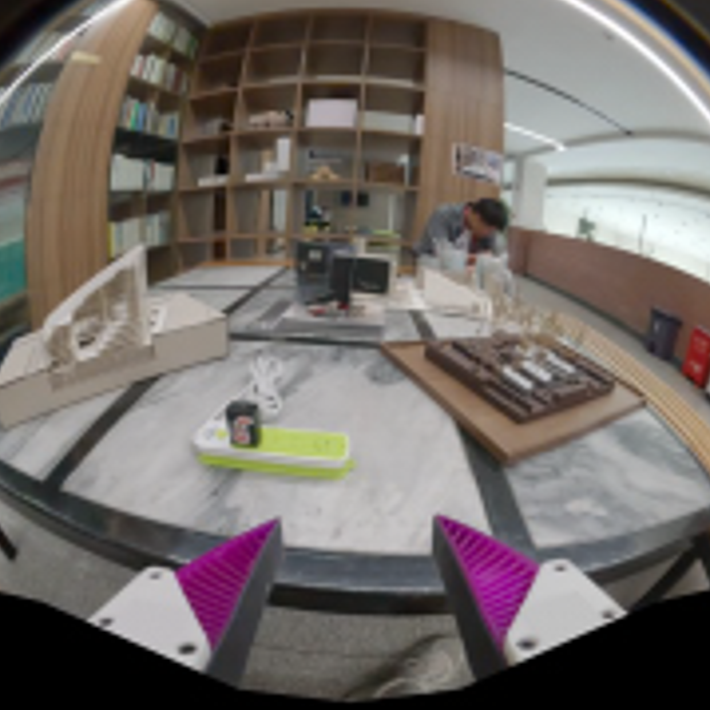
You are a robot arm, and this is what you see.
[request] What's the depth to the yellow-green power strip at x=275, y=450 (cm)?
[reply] 39.6cm
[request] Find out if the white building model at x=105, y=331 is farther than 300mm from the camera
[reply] yes
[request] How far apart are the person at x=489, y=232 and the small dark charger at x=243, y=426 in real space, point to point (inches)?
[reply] 81.5in
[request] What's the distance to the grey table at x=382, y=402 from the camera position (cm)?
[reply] 58.4cm
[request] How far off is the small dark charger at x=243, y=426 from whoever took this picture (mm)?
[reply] 389mm
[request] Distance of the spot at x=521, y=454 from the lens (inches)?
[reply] 17.4in
